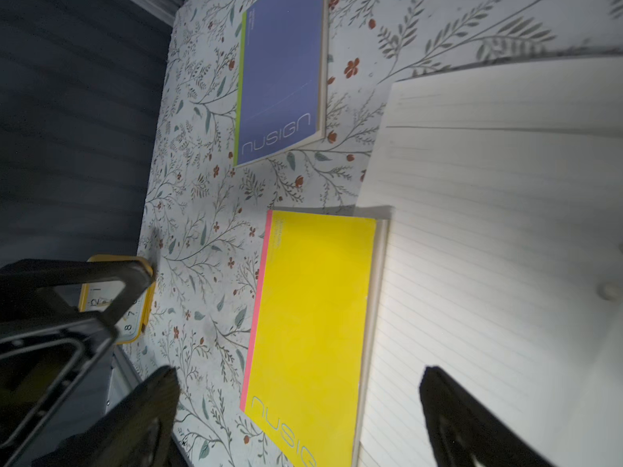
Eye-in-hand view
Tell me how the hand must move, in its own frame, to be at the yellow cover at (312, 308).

0.3 inches to the right, 3.1 inches down, 4.8 inches forward

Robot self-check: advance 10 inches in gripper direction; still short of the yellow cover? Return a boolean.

false

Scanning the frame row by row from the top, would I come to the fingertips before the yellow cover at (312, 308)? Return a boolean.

false

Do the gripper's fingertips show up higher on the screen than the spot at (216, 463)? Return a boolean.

true

